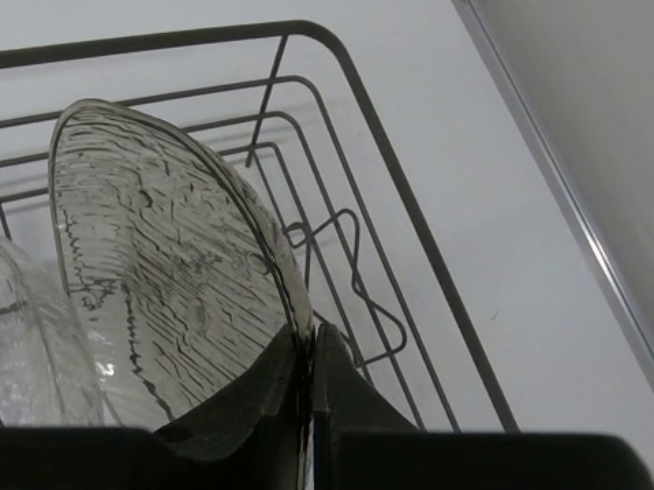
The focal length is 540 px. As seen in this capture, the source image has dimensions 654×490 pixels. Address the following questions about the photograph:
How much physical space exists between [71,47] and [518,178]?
35.1 cm

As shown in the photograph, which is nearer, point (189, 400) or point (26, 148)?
point (189, 400)

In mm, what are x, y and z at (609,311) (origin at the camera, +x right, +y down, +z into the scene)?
(234, 56, 439)

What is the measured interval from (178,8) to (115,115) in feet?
0.865

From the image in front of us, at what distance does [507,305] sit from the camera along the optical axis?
408 millimetres

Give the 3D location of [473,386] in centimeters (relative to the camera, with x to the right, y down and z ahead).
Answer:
(10.3, 10.1, 37.5)

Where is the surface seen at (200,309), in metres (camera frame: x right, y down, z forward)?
(-0.046, 0.023, 0.193)

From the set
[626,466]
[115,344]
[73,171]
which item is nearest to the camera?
[626,466]

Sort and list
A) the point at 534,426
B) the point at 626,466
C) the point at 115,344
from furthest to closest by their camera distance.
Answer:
1. the point at 534,426
2. the point at 115,344
3. the point at 626,466

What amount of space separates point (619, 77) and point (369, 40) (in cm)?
22.1

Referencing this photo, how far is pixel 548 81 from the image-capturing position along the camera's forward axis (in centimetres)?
52.9

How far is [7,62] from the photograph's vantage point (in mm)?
233

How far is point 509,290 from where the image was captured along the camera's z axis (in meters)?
0.414

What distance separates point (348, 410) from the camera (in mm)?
84

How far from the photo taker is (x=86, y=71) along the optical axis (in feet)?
1.179

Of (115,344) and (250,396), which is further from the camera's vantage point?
(115,344)

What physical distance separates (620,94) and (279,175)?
1.041 feet

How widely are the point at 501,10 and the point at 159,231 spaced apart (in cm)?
49.3

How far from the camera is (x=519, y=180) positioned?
0.455m

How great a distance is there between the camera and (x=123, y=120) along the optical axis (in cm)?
17.6

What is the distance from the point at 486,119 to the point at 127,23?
11.59 inches

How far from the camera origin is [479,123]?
1.516 ft

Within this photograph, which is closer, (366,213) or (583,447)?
(583,447)
